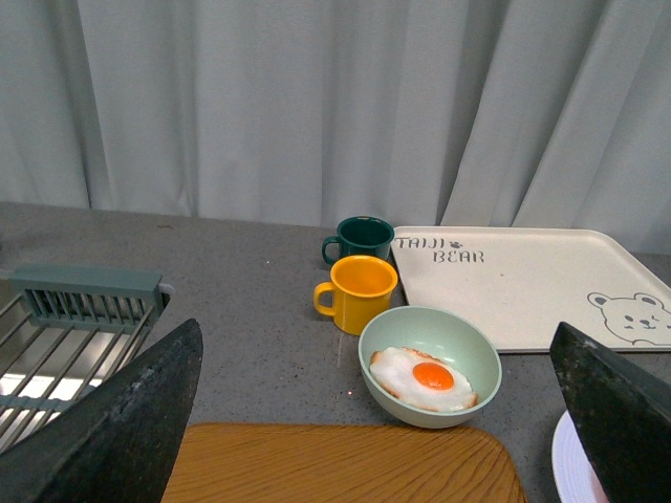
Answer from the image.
What is the two-direction offset between the gripper axis and the plate at <577, 481>?
[A] left: 183 millimeters; up: 248 millimeters
[B] right: 183 millimeters; down: 248 millimeters
[C] right: 183 millimeters; up: 248 millimeters
[D] left: 183 millimeters; down: 248 millimeters
-> [B] right: 183 millimeters; down: 248 millimeters
From the wrist camera, does the pale green bowl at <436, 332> show up left or right of the gripper?
[A] left
[B] right
-> [B] right
Distance of the plate at <577, 481> from the lens?
[A] 214 millimeters
[B] 327 millimeters
-> [B] 327 millimeters
Suppose you drive the end effector forward by 100 millimeters. Would you still come up short of the pale green bowl?
[A] No
[B] Yes
-> [B] Yes
